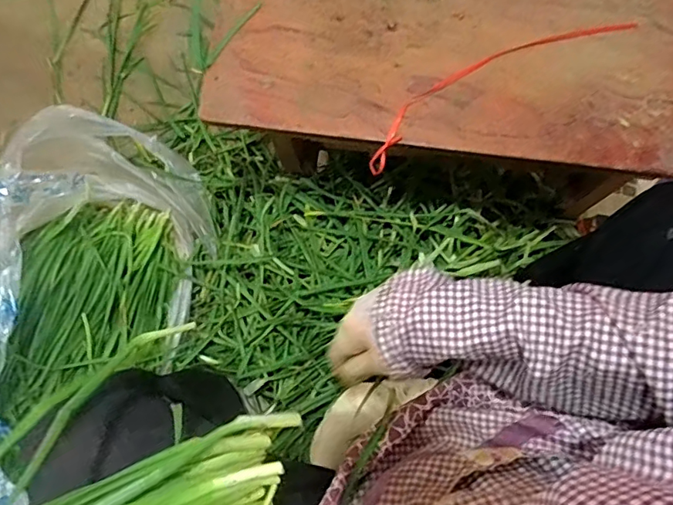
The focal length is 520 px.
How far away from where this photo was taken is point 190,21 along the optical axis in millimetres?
1056

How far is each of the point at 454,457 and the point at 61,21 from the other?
1.126m

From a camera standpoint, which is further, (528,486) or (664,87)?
(664,87)

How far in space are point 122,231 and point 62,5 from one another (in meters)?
0.603

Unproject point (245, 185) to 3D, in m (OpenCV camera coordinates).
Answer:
(-0.150, -0.110, 0.853)

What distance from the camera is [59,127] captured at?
0.771 m

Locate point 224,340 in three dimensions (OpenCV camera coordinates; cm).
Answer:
(-16.9, 13.2, 78.3)

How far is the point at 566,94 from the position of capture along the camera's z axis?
574mm

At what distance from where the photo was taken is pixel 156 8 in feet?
3.493

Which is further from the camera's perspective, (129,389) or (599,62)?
(599,62)

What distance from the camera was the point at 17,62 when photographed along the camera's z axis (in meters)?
1.056

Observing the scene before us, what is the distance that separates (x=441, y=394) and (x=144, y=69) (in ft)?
2.939

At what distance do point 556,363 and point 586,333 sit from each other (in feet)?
0.100

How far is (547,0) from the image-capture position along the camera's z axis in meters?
0.588

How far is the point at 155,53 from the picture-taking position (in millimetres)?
1039

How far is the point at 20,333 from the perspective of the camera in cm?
78.6

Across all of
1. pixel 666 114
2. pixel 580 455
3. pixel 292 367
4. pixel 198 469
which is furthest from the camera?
pixel 292 367

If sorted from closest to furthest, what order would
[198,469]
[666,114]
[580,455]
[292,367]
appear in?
[198,469]
[580,455]
[666,114]
[292,367]

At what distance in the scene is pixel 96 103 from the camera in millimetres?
1032

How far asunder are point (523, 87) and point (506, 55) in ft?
0.143

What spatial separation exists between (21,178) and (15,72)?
18.33 inches

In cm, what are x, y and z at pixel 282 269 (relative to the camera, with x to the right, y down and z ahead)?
(-8.0, 2.6, 77.5)

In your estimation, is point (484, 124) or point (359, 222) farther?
point (359, 222)
